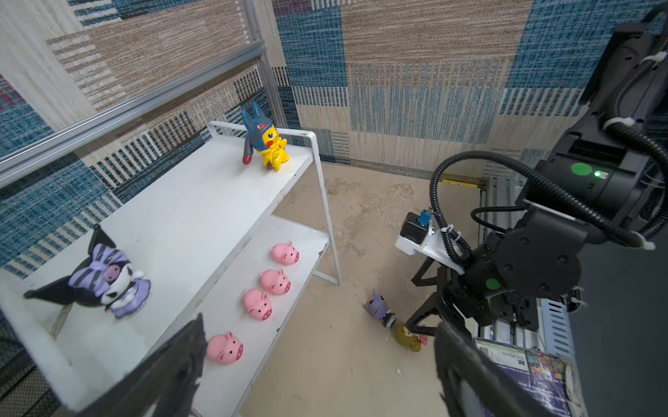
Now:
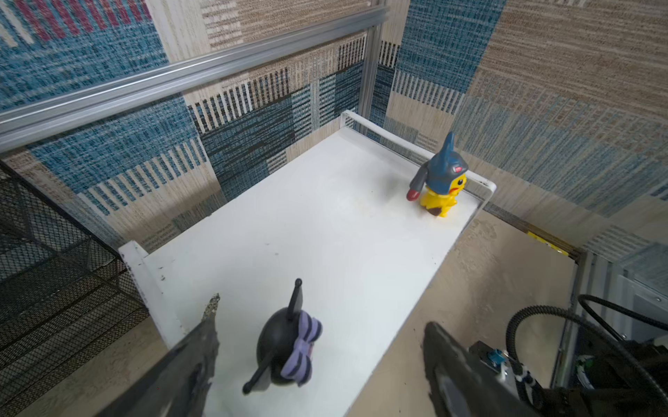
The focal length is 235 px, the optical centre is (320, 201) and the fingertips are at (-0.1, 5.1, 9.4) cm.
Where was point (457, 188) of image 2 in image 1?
[272, 141]
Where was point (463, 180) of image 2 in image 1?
[273, 133]
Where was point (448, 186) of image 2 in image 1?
[262, 141]
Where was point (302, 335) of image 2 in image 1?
[95, 258]
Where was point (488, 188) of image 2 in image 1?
[307, 136]
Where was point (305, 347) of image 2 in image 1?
[95, 267]
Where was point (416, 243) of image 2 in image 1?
[253, 193]
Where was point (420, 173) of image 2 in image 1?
[246, 141]
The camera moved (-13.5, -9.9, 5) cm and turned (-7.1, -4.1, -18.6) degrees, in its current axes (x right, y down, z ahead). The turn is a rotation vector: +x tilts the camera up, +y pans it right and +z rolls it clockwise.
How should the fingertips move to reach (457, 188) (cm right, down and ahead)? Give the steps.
Same point in image 1: (272, 141)
Lens distortion: small
Without the rotation = (272, 141) rotated by (7.1, 4.1, 18.6) degrees = (314, 100)
Shift in x = 314 - 457 = -143 px
Pixels from centre = 314 - 320 = -6 px
Depth = (focal length * move right - pixels from centre * move ahead) / shift = (235 * (-13.5) - (-6) * 5) / (-143) = (-3172.5 - (-30)) / (-143) = -3142.5 / (-143) = 22.0 cm
Right of the camera = (x - centre x) * depth / focal length = (457 - 320) * 22.0 / 235 = 12.8 cm
Down from the camera = (y - centre y) * depth / focal length = (188 - 201) * 22.0 / 235 = -1.2 cm
From the fingertips = (right, down, depth) - fingertips = (12.8, -1.2, 22.0) - (-0.1, 5.1, 9.4) = (12.9, -6.3, 12.6) cm
Is that point where the fingertips would close? no
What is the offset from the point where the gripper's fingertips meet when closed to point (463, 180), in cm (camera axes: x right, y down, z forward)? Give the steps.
Same point in image 1: (273, 133)
Lens distortion: small
Without the rotation = (273, 133) rotated by (7.1, 4.1, 18.6) degrees = (318, 92)
Shift in x = 318 - 463 = -145 px
Pixels from centre = 318 - 320 = -2 px
Depth = (focal length * move right - pixels from centre * move ahead) / shift = (235 * (-13.5) - (-2) * 5) / (-145) = (-3172.5 - (-10)) / (-145) = -3162.5 / (-145) = 21.8 cm
Right of the camera ~ 13.3 cm
Down from the camera ~ -1.8 cm
From the fingertips = (right, down, depth) - fingertips = (13.3, -1.8, 21.8) - (-0.1, 5.1, 9.4) = (13.4, -6.9, 12.4) cm
Is that point where the fingertips would close? no
